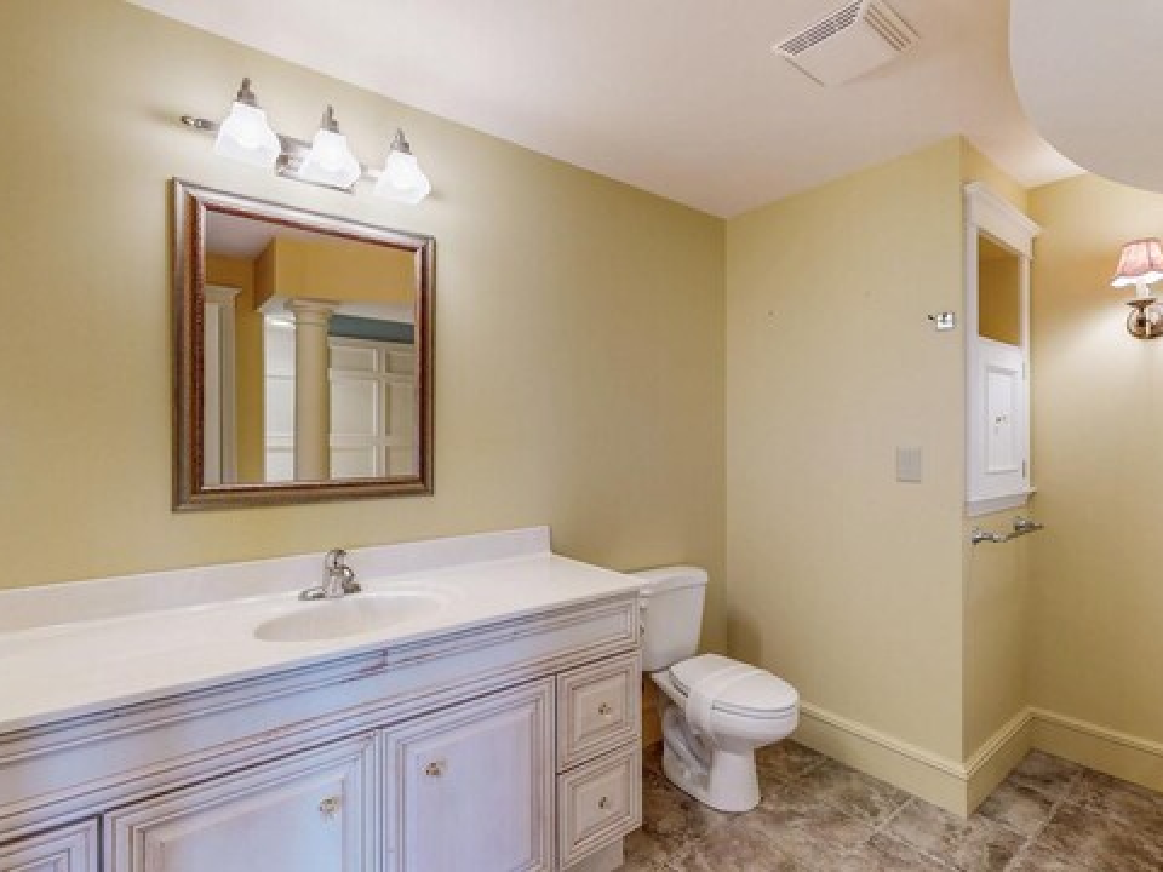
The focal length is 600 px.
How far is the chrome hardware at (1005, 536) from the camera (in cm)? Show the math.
Endpoints: (970, 542), (1040, 522)
True size: about 27.7 cm
Apparent size = sqrt((1040 - 970)^2 + (542 - 522)^2) = 73 px
Distance = focal length * true size / apparent size = 600 * 27.7 / 73 = 227.7 cm
